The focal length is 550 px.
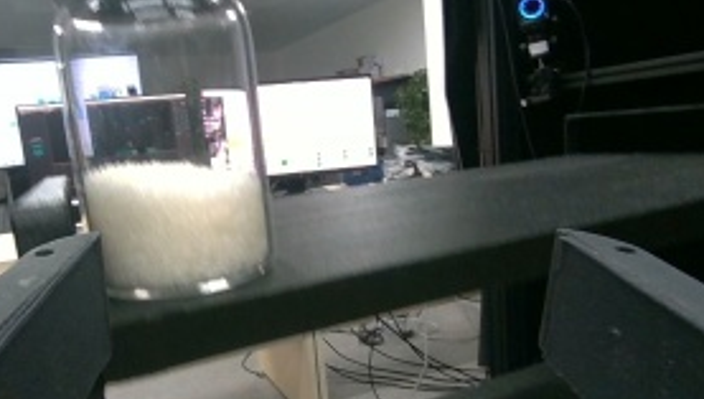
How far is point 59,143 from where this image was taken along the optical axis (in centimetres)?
162.2

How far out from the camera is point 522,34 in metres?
1.353

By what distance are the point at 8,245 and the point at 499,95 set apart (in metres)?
1.349

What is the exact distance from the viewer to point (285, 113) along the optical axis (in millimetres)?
2237

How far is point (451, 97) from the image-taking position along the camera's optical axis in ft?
4.758

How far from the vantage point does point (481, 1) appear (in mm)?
1368

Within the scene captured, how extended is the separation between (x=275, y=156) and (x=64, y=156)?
82.6 centimetres

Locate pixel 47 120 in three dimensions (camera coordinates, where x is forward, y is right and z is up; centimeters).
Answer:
(161.0, -94.3, 24.6)

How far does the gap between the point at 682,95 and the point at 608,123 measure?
812 mm

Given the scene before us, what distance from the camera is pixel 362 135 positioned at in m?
2.384

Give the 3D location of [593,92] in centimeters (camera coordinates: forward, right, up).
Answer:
(129.6, 52.4, 23.4)

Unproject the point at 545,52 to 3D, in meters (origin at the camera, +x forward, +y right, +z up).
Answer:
(1.339, 0.435, 0.336)

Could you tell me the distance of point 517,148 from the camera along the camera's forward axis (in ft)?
4.586

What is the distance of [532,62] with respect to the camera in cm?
136.7

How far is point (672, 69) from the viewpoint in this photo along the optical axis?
44.33 inches
